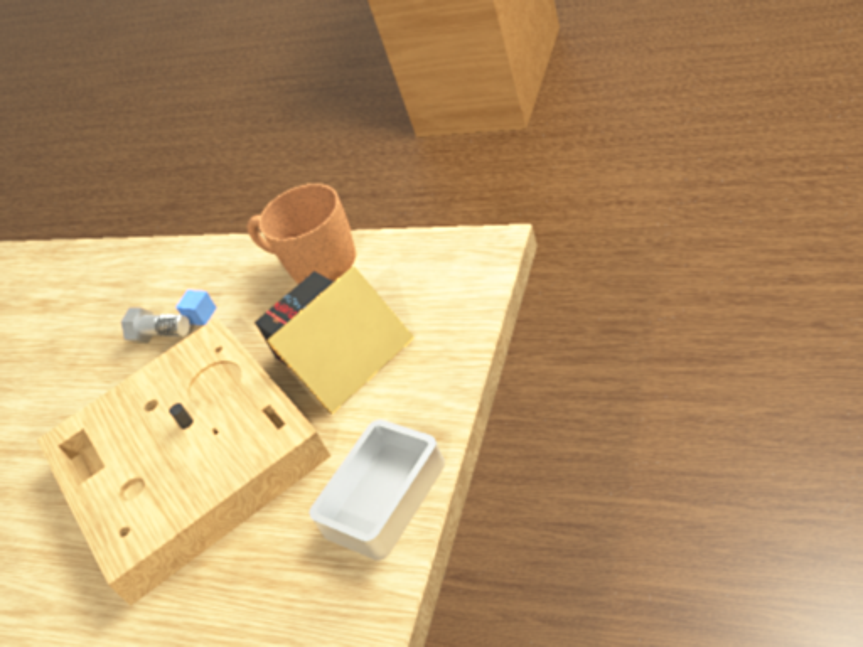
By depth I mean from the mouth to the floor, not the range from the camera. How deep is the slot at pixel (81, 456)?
Roughly 2.1 cm.
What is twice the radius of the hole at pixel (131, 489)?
Roughly 2.2 cm.
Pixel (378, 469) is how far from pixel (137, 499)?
Roughly 18.8 cm.
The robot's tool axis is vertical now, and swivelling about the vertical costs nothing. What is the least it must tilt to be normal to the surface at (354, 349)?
Roughly 52°.
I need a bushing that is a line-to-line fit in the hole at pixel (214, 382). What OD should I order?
Roughly 4.9 cm.
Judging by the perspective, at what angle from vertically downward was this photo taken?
Roughly 47°.
